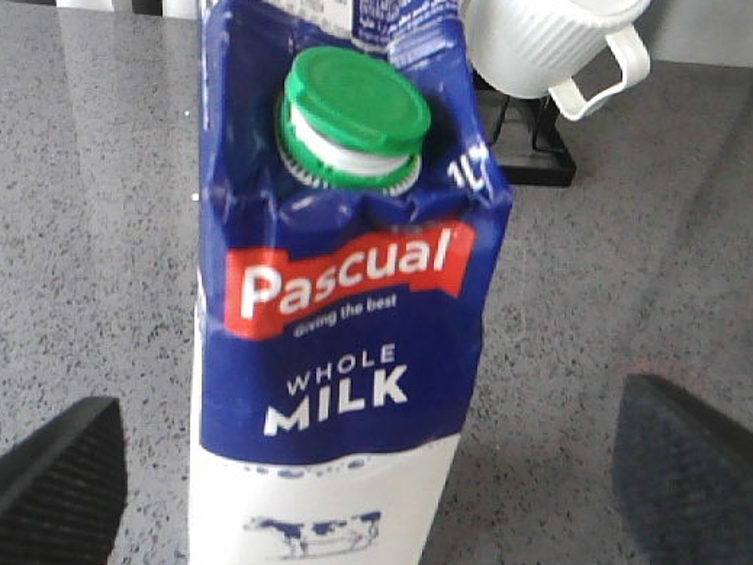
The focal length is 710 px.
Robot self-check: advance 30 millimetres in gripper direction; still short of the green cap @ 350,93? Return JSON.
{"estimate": true}

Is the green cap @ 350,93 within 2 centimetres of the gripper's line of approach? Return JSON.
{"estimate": false}

